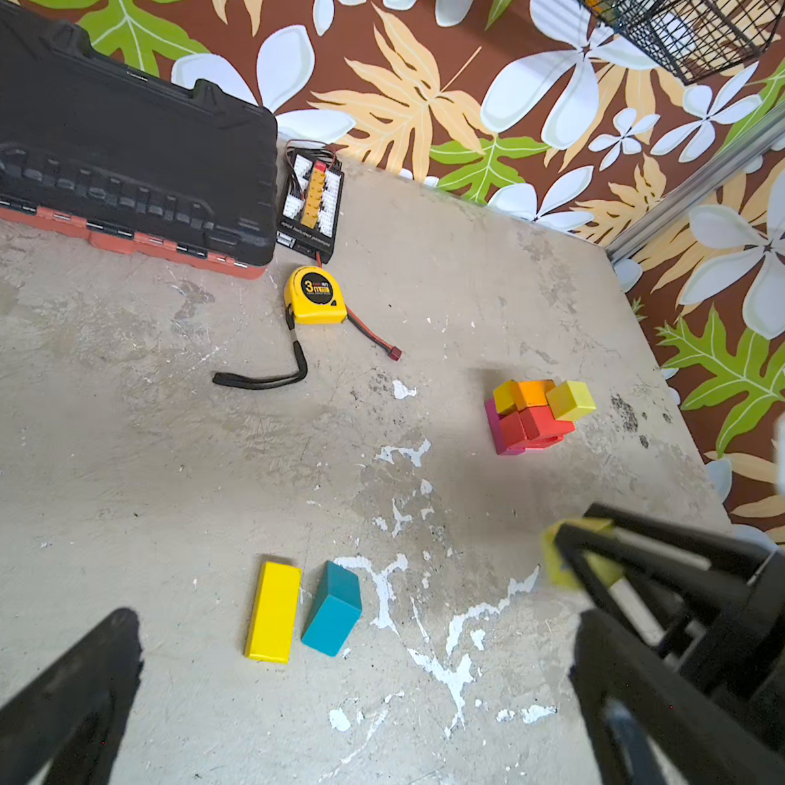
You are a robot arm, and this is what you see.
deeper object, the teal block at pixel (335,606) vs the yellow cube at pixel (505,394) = the yellow cube
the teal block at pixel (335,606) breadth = 35 mm
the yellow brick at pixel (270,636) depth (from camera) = 301 mm
